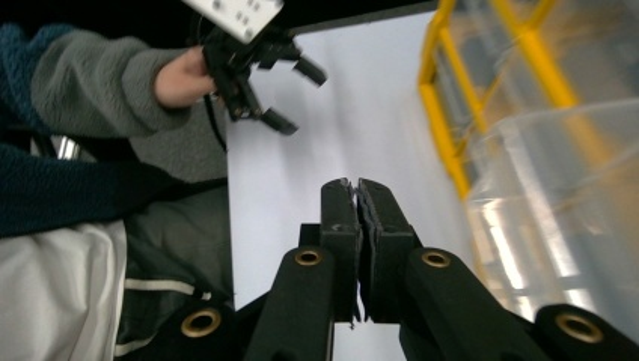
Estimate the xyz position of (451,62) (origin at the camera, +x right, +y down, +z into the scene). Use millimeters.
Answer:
(150, -134, 366)

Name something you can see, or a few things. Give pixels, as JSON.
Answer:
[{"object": "clear drawer", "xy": [556, 203]}]

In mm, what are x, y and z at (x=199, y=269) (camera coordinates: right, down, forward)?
(-185, 138, 509)

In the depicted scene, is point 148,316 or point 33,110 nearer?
point 33,110

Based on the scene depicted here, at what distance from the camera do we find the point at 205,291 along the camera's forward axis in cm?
50.9

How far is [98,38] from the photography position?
15.91 inches

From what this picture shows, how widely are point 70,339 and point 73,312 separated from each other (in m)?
0.029

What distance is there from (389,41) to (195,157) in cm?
93.2

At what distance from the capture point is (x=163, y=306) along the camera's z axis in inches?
18.28

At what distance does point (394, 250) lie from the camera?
0.251 feet

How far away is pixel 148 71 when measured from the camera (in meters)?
0.375

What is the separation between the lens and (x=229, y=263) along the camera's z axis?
20.32 inches

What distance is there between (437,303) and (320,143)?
0.418 metres

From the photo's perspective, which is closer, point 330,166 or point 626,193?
point 626,193

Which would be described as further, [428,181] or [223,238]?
[223,238]

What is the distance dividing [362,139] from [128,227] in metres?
0.386

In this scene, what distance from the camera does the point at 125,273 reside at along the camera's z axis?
44.4cm

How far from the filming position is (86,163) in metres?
0.472
